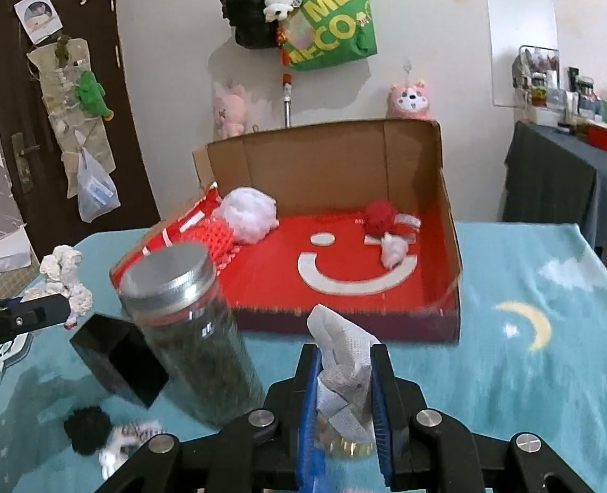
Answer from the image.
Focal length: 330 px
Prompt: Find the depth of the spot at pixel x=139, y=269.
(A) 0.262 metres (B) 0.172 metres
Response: B

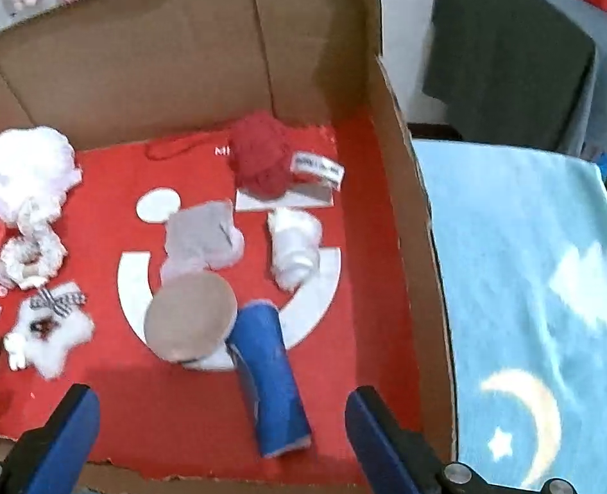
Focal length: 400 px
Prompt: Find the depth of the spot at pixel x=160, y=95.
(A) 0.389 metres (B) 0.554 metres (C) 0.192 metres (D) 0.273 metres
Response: D

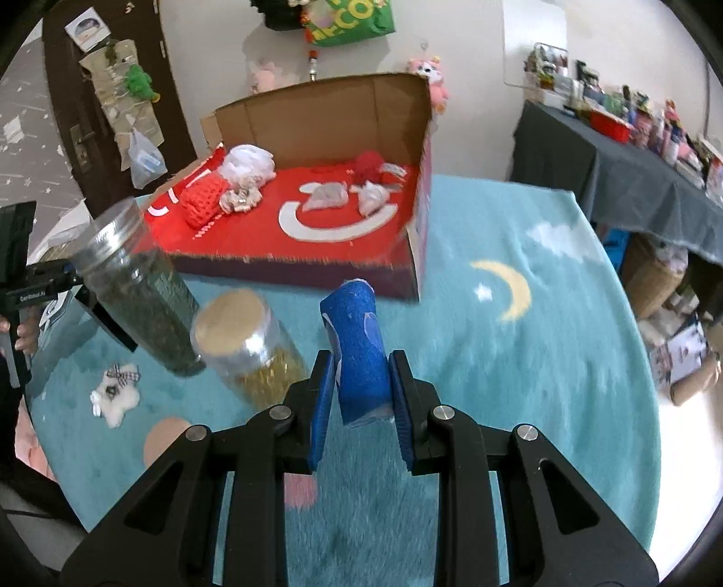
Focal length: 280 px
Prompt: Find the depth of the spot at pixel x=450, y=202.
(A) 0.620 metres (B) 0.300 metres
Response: B

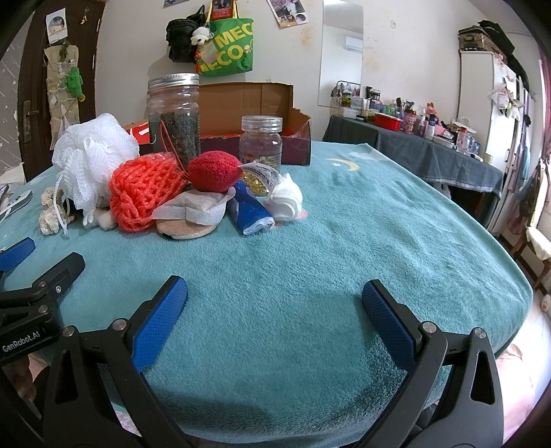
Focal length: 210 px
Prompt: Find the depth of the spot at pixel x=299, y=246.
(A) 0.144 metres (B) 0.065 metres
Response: A

